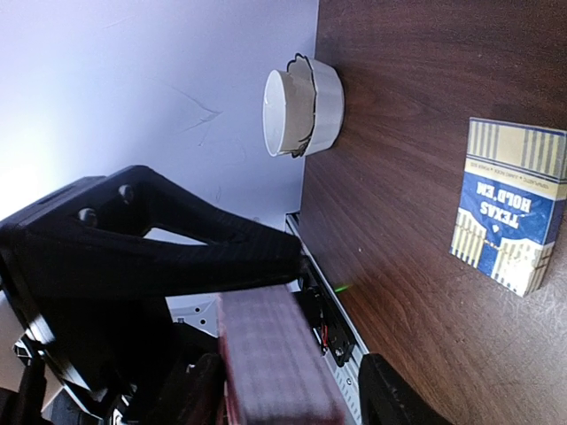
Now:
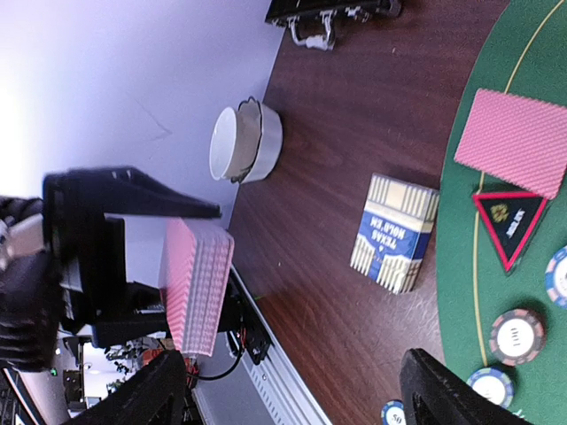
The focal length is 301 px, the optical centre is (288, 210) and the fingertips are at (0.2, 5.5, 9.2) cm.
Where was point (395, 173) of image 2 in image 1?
[501, 115]
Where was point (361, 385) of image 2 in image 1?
[464, 407]
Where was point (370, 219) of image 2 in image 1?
[476, 185]
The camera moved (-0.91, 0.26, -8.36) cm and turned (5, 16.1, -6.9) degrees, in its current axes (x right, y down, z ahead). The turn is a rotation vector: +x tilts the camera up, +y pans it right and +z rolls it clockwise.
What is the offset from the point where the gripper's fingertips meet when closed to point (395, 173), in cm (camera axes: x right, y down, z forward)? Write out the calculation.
Same point in image 1: (501, 115)
Lens distortion: too large to triangulate
Depth ≈ 27.0 cm
Right of the camera ≈ 10.1 cm
Down from the camera ≈ -3.4 cm
From the fingertips = (right, down, depth) - fingertips = (10.1, -3.4, 27.0) - (0.2, 5.5, 9.2) = (9.9, -8.9, 17.8) cm
Is that point where the fingertips would close? no
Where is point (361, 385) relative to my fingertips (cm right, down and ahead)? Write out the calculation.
Same point in image 1: (464, 407)
Lens distortion: too large to triangulate
Depth ≈ 27.6 cm
Right of the camera ≈ 7.8 cm
Down from the camera ≈ 18.6 cm
From the fingertips = (right, down, depth) - fingertips = (7.8, 18.6, 27.6) - (0.2, 5.5, 9.2) = (7.6, 13.1, 18.4) cm
Is that point where the fingertips would close? no
